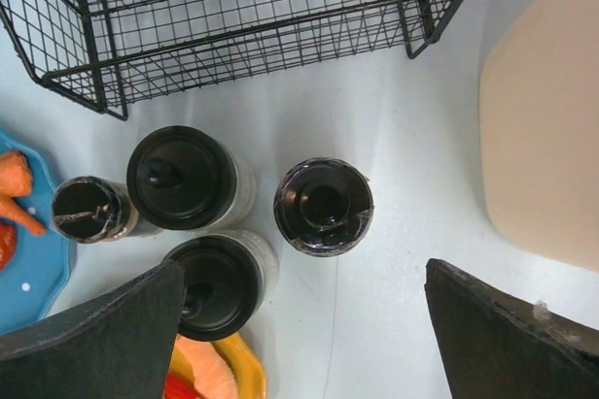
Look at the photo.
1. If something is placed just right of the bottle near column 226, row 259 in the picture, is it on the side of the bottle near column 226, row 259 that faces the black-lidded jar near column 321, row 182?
yes
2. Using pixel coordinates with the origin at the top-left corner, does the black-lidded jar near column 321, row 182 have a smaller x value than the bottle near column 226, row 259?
no
